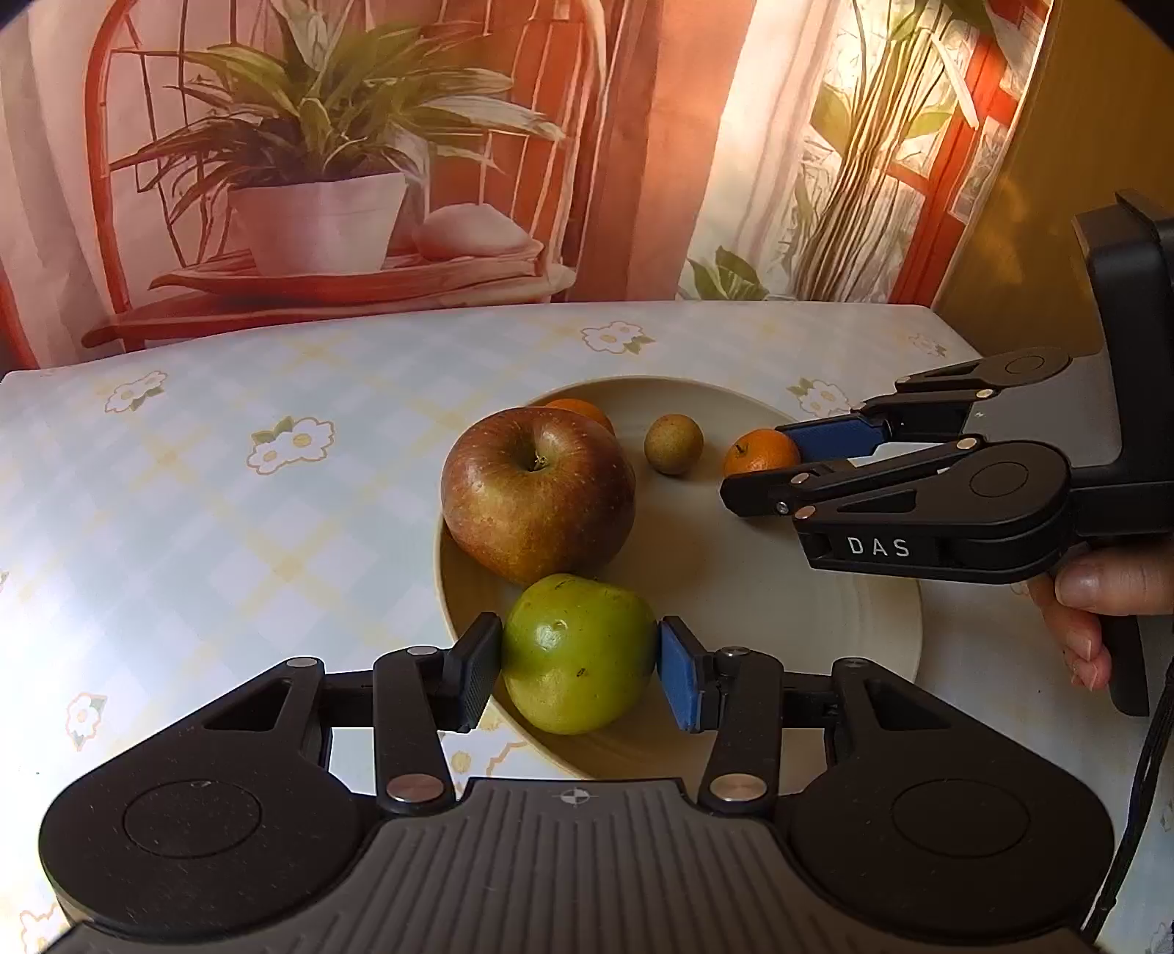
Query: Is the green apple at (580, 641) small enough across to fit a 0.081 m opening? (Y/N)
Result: Y
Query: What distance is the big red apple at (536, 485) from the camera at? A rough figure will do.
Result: Around 17 cm.
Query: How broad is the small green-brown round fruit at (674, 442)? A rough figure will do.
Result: 3 cm or so.
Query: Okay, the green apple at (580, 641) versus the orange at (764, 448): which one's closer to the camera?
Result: Pretty sure it's the green apple.
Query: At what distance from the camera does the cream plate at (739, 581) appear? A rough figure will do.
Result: 22 cm from the camera.
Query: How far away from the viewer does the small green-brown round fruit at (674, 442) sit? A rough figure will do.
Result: Approximately 24 cm.
